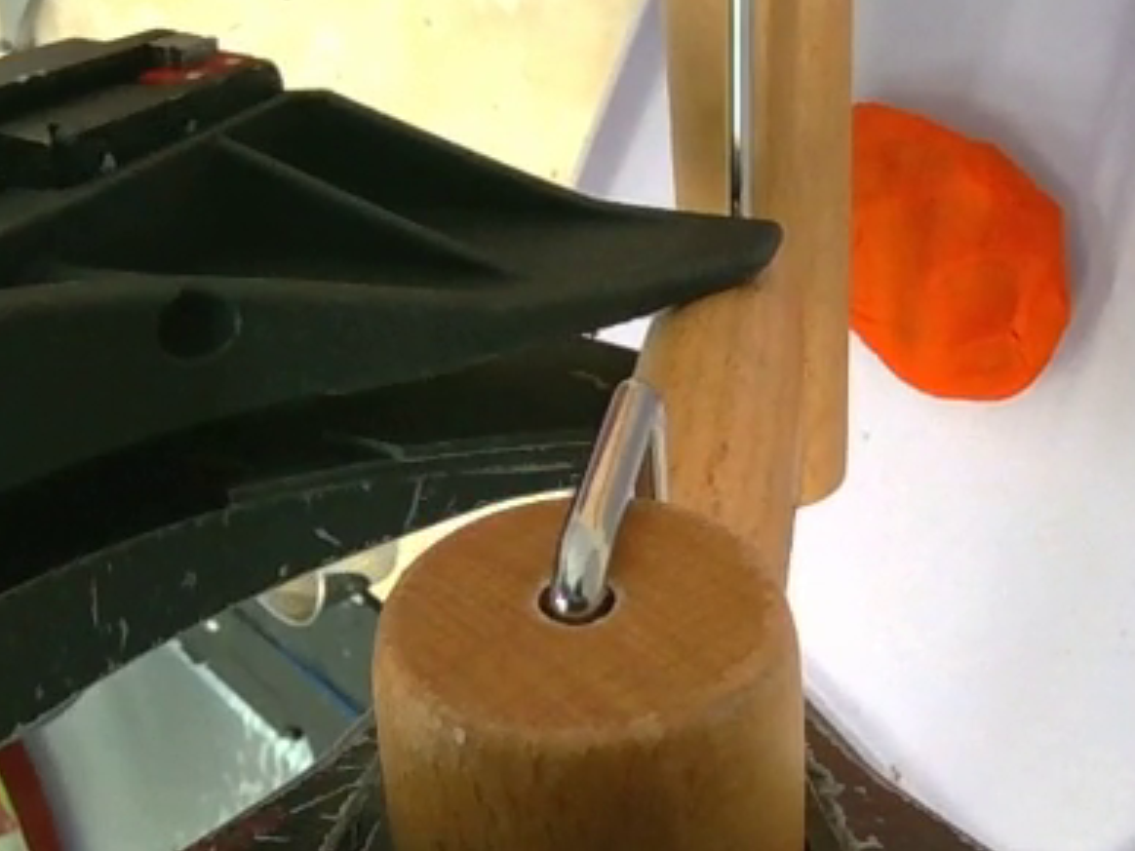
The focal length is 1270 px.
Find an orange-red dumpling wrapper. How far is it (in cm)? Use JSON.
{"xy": [960, 244], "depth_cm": 26.2}
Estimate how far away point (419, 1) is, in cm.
37.4
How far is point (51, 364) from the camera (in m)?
0.133
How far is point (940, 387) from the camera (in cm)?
27.8
